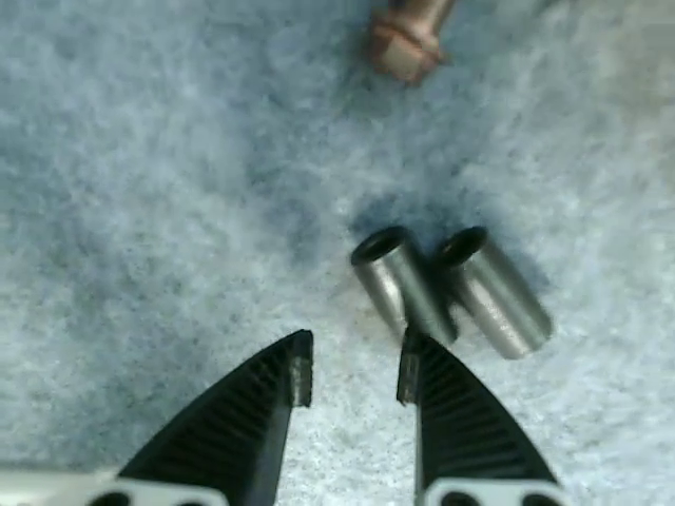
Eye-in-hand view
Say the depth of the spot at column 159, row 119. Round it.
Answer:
12 cm
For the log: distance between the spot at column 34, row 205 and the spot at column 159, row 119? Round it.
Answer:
4 cm
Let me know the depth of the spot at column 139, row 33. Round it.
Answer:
11 cm
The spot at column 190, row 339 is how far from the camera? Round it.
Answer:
15 cm
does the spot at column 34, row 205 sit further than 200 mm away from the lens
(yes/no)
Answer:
no
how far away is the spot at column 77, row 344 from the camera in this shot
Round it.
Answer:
15 cm
